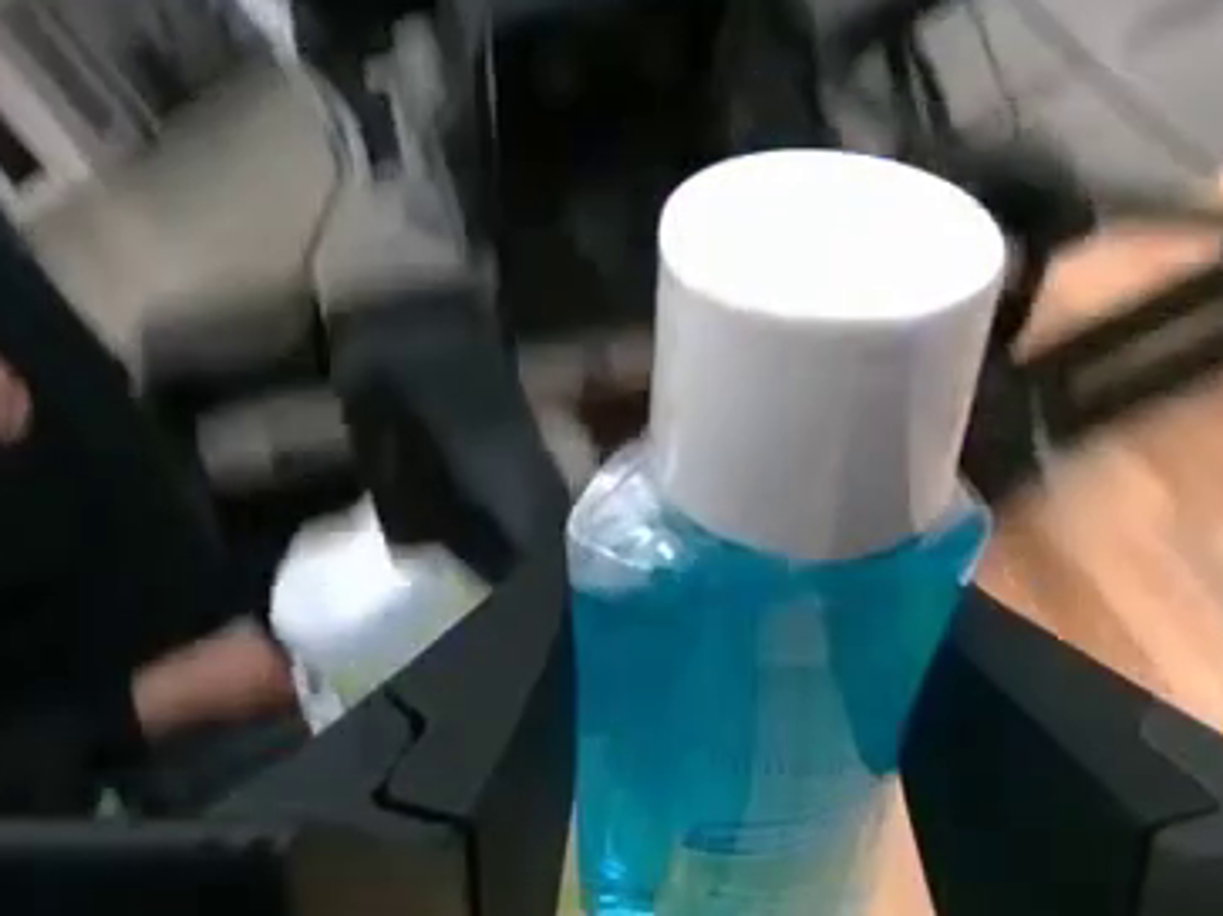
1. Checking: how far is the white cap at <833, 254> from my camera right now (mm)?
68 mm
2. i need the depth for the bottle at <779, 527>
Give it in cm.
7.3 cm
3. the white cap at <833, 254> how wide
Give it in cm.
2.0 cm
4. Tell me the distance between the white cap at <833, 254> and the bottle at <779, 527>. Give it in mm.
19 mm
